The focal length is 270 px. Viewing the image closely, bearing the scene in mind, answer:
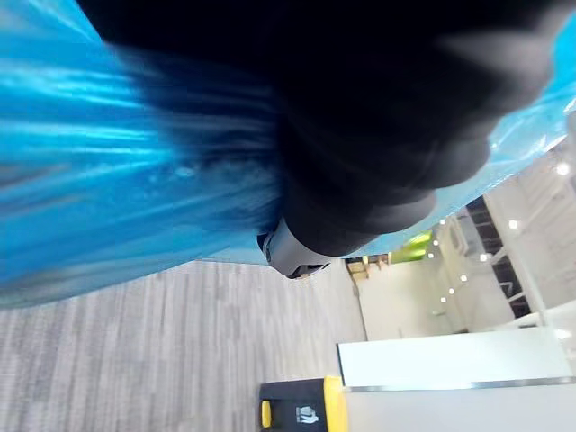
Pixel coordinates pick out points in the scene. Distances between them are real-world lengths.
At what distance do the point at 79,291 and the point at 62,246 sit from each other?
2.83 inches

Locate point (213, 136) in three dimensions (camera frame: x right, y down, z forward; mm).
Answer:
(-22, -24, 74)

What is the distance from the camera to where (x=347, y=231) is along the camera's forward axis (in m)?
0.084

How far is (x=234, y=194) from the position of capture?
9.1cm

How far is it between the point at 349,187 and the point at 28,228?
8.8 centimetres

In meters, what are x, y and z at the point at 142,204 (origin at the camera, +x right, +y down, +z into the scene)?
(-0.046, -0.006, 0.082)

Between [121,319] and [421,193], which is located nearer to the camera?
[421,193]

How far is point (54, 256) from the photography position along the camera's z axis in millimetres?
87

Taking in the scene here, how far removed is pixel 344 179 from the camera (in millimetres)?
66

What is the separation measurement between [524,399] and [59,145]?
6.294ft

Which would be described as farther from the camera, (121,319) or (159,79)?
(121,319)

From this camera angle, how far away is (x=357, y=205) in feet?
0.231

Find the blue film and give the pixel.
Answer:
(107, 171)

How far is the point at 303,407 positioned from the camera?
1.352 meters

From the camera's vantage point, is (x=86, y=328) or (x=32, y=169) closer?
(x=32, y=169)

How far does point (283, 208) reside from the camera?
0.092 metres

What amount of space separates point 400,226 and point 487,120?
0.034m

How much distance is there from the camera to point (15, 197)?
0.068 meters
